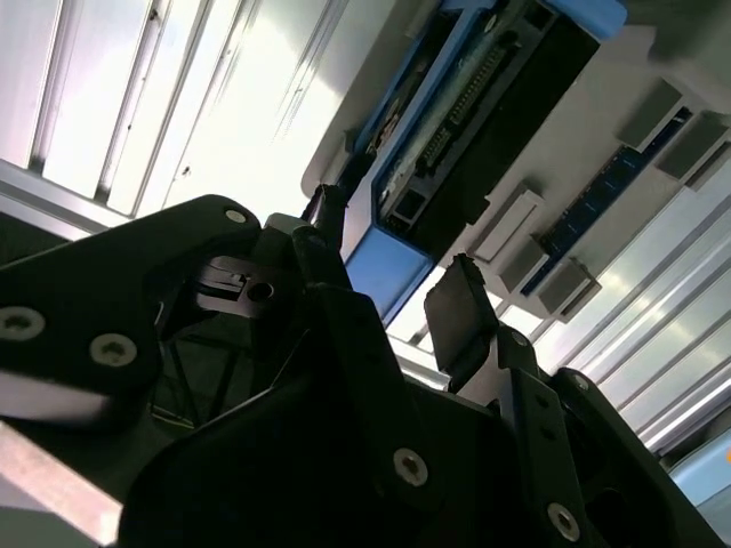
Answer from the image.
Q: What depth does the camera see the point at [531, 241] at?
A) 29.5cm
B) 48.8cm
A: A
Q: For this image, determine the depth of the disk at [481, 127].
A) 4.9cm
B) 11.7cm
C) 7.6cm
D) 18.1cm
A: B
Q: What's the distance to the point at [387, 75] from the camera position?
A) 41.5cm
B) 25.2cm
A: B
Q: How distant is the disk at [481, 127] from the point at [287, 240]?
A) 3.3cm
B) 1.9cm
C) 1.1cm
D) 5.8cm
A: D
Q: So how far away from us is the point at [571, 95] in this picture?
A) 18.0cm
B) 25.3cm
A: B
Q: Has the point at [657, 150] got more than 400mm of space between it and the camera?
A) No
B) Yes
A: A
